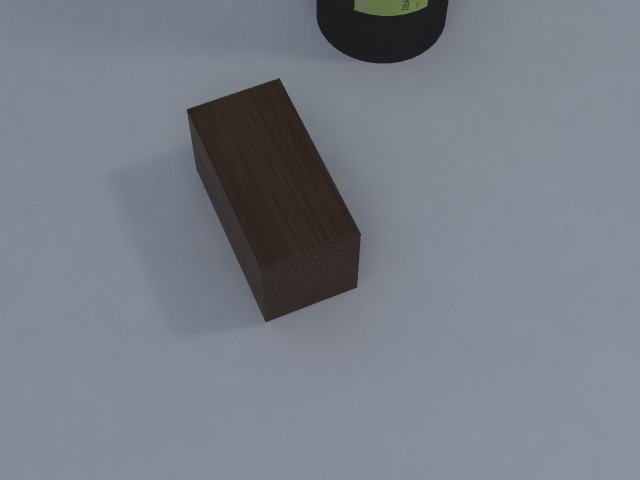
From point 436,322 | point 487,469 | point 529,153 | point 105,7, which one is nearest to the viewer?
point 487,469

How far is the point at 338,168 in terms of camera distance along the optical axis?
1.976ft

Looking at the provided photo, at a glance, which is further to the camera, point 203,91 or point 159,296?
point 203,91

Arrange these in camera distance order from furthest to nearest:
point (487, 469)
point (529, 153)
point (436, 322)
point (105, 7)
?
1. point (105, 7)
2. point (529, 153)
3. point (436, 322)
4. point (487, 469)

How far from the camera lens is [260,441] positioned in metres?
0.524

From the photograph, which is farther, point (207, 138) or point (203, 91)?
point (203, 91)

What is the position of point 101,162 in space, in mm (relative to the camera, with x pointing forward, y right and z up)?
(604, -117, 42)

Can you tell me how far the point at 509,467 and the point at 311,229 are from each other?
0.143 meters

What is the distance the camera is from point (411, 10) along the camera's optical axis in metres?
0.604

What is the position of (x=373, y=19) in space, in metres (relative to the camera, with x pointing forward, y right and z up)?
(0.608, 0.029, 0.119)

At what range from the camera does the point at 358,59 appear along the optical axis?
64.0 cm

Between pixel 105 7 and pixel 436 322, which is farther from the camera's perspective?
pixel 105 7

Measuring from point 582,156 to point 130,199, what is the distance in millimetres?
243

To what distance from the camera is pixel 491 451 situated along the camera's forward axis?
522 millimetres

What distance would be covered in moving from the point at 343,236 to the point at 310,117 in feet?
0.403

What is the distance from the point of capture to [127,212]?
58.8 cm

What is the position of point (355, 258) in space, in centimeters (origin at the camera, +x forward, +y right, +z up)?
(53.7, 1.7, -0.9)

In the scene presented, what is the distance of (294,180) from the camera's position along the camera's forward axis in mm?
532

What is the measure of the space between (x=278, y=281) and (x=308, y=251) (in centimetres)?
2.3

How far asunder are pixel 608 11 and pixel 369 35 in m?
0.149

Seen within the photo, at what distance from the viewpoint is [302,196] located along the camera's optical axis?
52.8 cm

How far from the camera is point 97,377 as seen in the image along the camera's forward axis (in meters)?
0.540

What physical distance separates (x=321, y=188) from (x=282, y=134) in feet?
0.119
